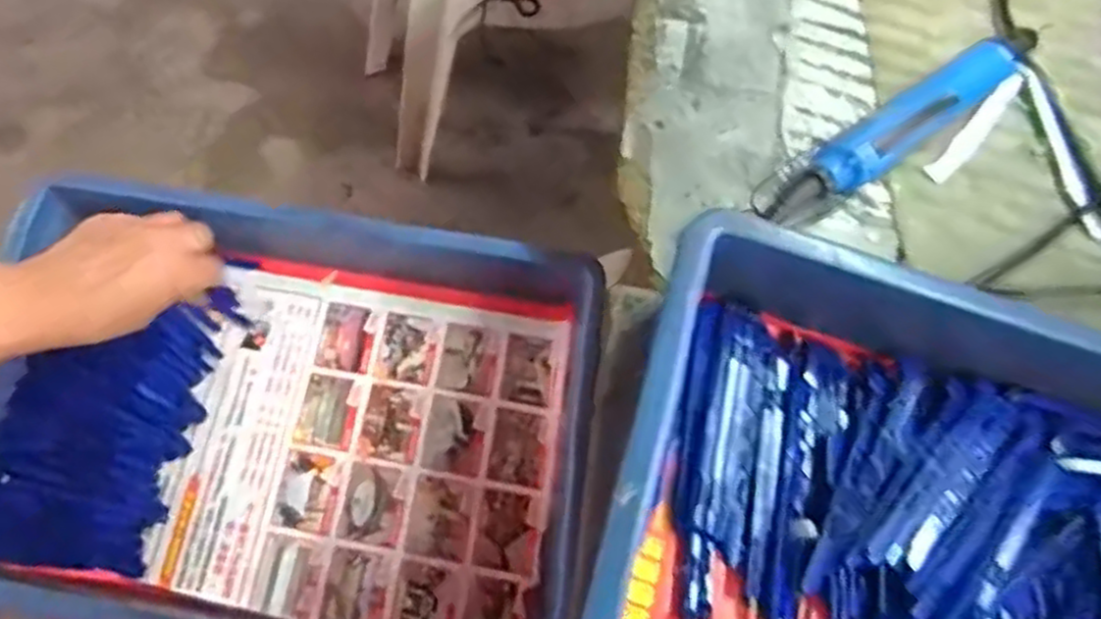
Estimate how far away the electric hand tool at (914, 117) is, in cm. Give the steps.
Edge pixels: (764, 219), (1038, 36)
Physical size across the line of sight ~ 20.6 cm
Size in the image = sqrt((1038 - 764)**2 + (219 - 36)**2) = 329 px
Focal length ~ 730 px
Depth = focal length * physical size / size in the image = 730 * 20.6 / 329 = 45.7 cm
